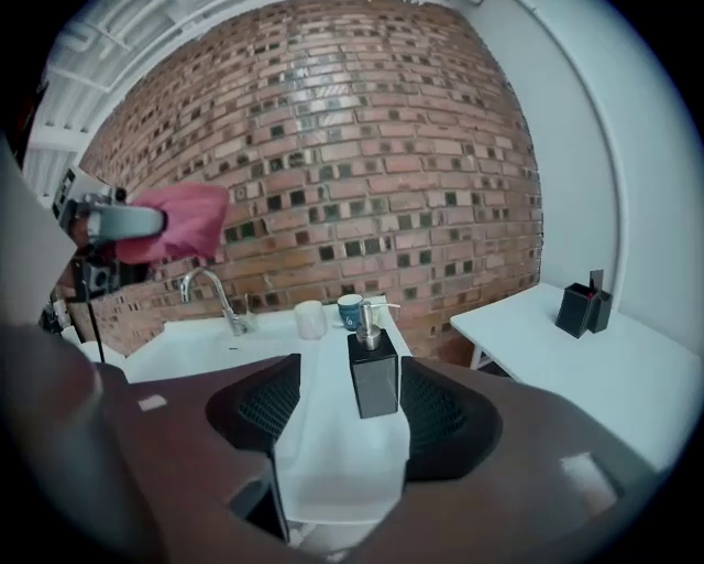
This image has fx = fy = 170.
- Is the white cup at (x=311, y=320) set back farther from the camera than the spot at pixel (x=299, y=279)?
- No.
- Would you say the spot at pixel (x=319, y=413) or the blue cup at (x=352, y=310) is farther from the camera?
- The blue cup at (x=352, y=310).
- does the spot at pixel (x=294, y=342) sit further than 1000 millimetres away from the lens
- No.
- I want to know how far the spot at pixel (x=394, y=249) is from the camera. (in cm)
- ~51.2 centimetres.
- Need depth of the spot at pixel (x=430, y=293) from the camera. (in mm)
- ~558 millimetres.
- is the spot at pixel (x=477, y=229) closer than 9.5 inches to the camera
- No.
